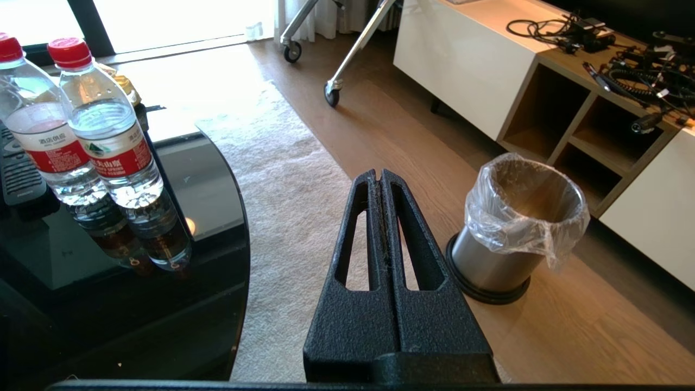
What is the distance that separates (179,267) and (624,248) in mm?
1200

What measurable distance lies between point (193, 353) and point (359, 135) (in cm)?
110.6

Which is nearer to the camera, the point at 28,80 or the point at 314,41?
the point at 28,80

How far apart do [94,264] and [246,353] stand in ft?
1.490

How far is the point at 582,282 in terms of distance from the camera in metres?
0.963

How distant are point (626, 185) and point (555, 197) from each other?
0.742 feet

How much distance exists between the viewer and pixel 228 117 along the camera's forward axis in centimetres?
137.0

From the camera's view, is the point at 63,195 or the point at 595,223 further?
the point at 595,223

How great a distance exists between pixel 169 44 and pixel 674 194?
2.037m

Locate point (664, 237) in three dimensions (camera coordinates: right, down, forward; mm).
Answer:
(761, 81, 848)

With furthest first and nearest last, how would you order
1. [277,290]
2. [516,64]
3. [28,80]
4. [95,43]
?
[95,43] > [516,64] > [277,290] > [28,80]

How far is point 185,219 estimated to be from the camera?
0.464 metres

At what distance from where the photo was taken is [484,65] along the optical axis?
113.1 centimetres

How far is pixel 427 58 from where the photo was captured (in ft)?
4.450

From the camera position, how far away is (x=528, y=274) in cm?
85.8

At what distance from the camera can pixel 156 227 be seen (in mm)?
455

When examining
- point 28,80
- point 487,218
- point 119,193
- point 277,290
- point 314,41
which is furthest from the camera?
point 314,41

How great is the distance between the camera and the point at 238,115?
1385 mm

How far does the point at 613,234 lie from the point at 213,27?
6.405 ft

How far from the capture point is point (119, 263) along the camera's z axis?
41.9 cm

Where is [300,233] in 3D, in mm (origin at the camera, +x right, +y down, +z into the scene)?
(-134, 88, 1016)

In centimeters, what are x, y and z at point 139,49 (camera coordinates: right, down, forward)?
(-100.3, -74.4, 170.5)

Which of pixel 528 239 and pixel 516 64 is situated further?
pixel 516 64
